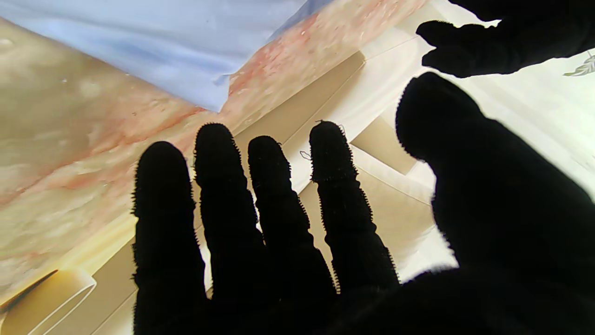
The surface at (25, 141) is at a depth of 180 mm.
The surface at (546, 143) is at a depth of 553 mm.
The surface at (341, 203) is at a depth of 112 mm.
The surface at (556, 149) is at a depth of 551 mm.
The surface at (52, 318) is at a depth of 342 mm.
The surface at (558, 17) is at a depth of 159 mm.
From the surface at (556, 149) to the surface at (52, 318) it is 962 mm.
